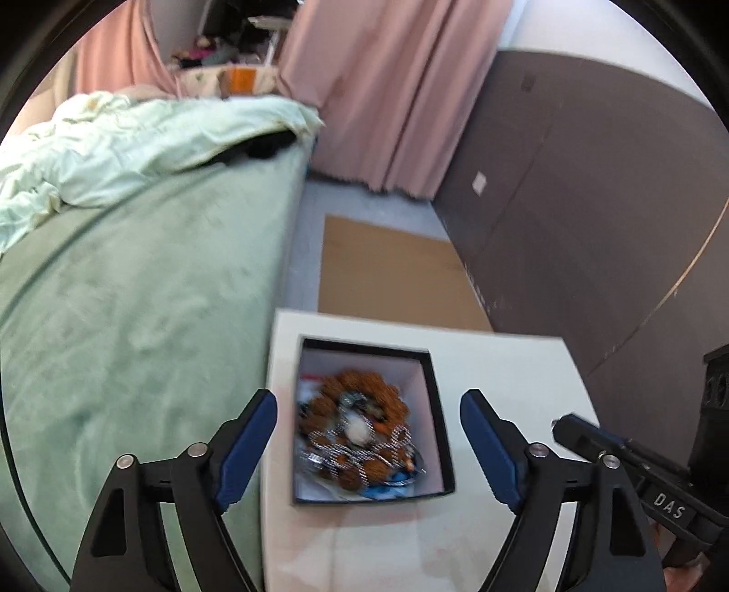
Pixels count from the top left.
> depth of the point at (x=471, y=142)
[A] 49.3 in
[B] 9.2 in
[C] 16.1 in
[D] 28.2 in
A
> What's the as-the-crow-flies distance from the point at (x=414, y=217) to the point at (x=390, y=125)?
[A] 21.5 in
[B] 32.1 in
A
> quick q: the point at (x=271, y=333) farther from cam than the point at (x=471, y=208)?
[A] No
[B] Yes
A
